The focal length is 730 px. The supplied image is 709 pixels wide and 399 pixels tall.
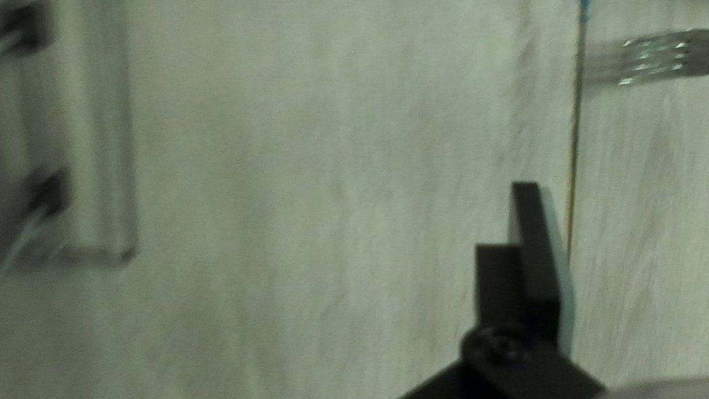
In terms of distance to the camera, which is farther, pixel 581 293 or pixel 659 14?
pixel 581 293

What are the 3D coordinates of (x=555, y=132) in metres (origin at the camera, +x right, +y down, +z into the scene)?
(0.087, -0.029, 0.308)

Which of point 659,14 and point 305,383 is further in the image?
point 305,383

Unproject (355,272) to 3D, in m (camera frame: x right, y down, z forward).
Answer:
(0.001, 0.033, 0.330)

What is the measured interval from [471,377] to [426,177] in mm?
215

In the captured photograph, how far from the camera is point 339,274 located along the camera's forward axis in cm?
32.9

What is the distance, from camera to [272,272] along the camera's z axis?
0.325 meters

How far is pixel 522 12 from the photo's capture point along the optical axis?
0.927 ft

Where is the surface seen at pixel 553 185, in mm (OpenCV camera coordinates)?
(90, -6, 321)

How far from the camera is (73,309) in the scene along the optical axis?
1.056 feet

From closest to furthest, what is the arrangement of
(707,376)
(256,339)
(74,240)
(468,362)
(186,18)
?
(468,362)
(186,18)
(74,240)
(256,339)
(707,376)

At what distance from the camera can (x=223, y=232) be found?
31.3cm

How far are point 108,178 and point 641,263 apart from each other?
245 millimetres

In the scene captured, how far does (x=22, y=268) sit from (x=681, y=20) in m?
0.286

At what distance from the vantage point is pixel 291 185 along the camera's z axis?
306 millimetres

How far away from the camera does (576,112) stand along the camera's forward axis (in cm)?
30.6

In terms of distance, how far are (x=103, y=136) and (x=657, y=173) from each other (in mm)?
236

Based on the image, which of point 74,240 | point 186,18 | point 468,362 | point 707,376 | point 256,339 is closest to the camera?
point 468,362

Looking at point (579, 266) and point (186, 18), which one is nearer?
point (186, 18)

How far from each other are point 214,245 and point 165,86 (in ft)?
0.230

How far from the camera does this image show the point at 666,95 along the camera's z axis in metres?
0.306

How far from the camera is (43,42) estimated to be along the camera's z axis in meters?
0.269

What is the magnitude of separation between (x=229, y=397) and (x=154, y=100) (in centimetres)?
14.9
